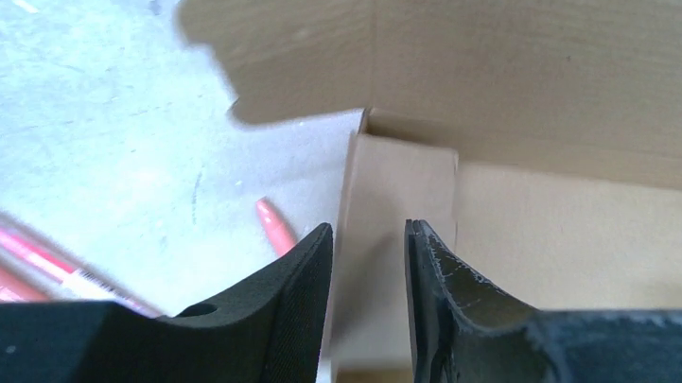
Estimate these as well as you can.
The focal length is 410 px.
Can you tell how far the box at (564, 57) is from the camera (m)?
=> 0.120 m.
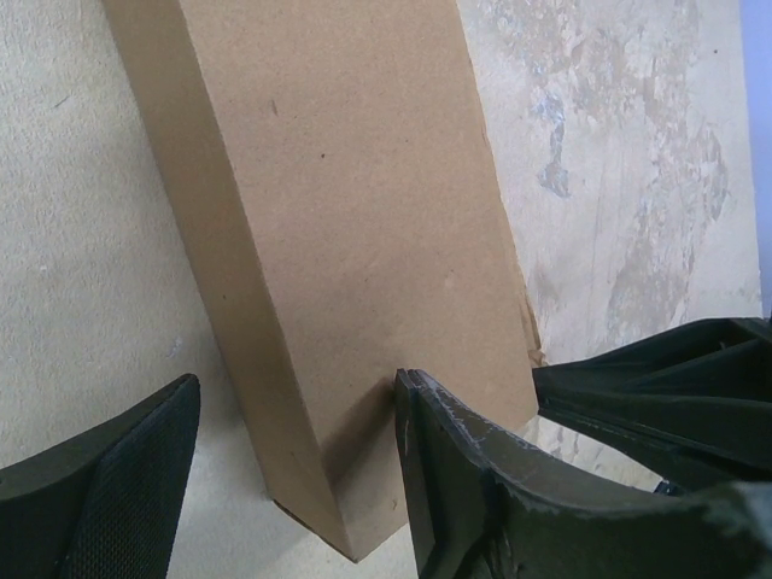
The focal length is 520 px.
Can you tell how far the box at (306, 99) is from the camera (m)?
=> 0.131 m.
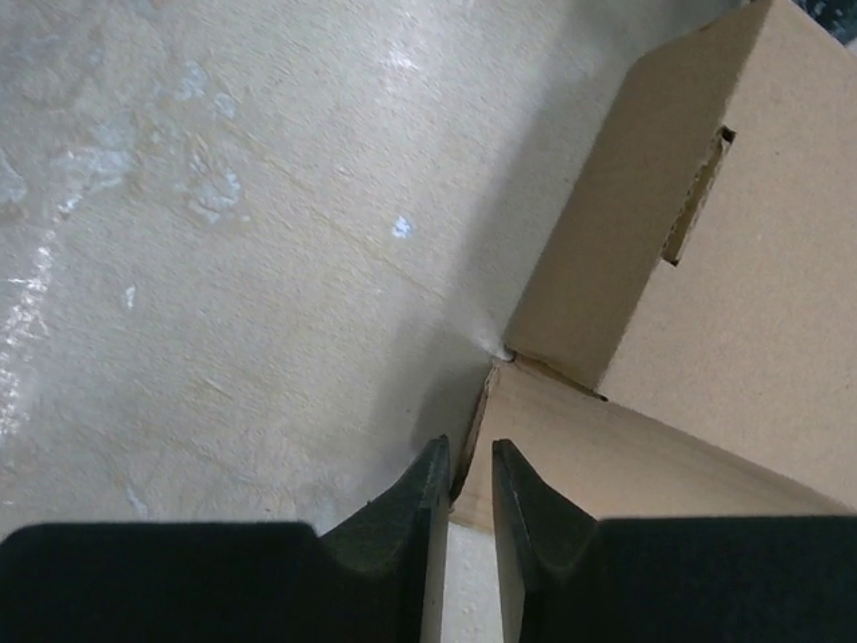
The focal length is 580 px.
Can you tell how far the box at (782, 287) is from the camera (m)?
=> 0.131 m.
